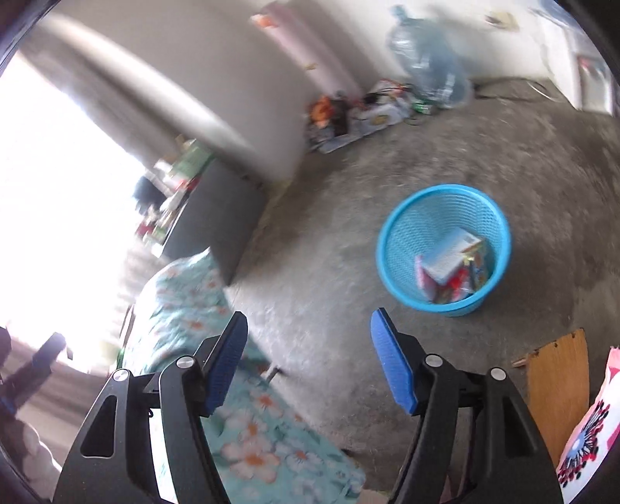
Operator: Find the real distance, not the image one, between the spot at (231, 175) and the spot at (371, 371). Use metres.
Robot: 1.112m.
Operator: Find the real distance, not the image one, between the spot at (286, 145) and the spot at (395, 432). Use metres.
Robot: 1.361m.
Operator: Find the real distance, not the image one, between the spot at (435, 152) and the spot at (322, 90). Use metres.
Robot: 0.677m.
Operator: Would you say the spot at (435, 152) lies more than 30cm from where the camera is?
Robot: Yep.
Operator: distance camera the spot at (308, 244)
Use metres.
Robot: 0.931m.
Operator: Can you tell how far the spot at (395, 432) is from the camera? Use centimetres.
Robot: 42.4cm.
